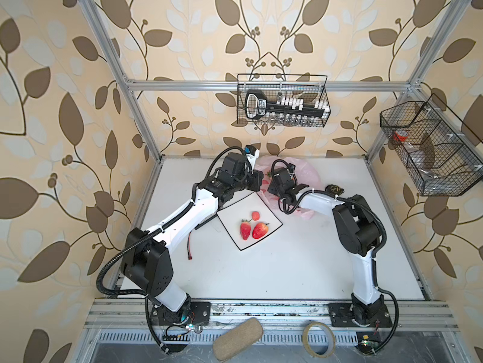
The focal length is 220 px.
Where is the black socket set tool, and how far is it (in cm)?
(257, 104), 85.6 cm
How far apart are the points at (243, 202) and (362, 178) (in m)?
0.630
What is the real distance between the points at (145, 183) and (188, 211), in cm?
79.0
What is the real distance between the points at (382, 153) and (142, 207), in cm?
126.3
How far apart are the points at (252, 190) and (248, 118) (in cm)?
33.7
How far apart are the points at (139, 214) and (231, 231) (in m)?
0.477
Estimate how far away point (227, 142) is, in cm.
119.1
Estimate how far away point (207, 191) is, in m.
0.574
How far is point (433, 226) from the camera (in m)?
0.844
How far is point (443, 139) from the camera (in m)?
0.754
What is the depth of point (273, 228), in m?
0.940
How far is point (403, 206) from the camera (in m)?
0.987
